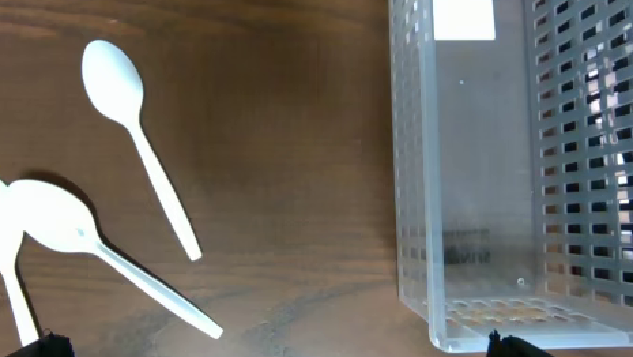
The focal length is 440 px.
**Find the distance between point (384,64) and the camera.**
33.2 cm.

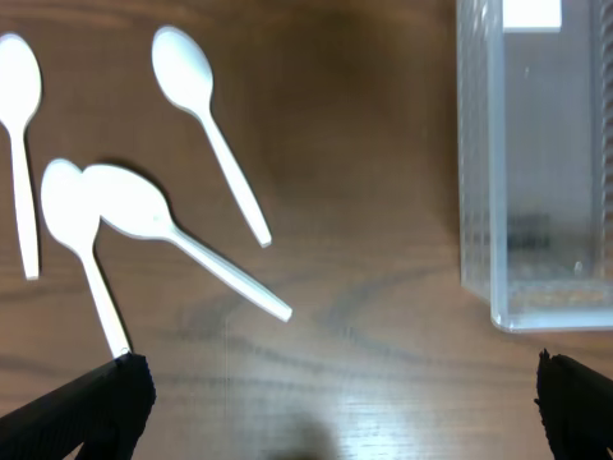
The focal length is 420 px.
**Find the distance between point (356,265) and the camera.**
29.9 cm.

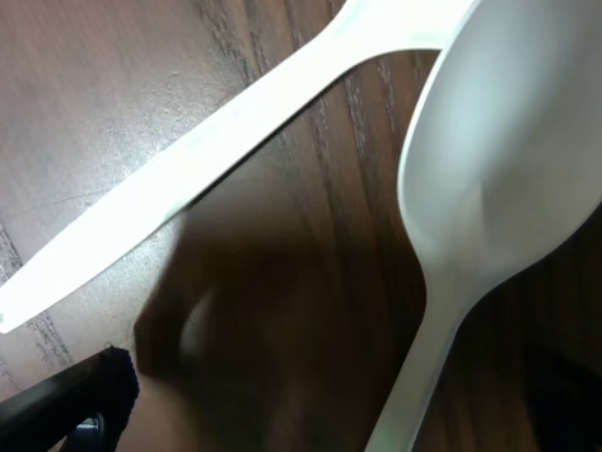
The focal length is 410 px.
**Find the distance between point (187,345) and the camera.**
10.0 cm.

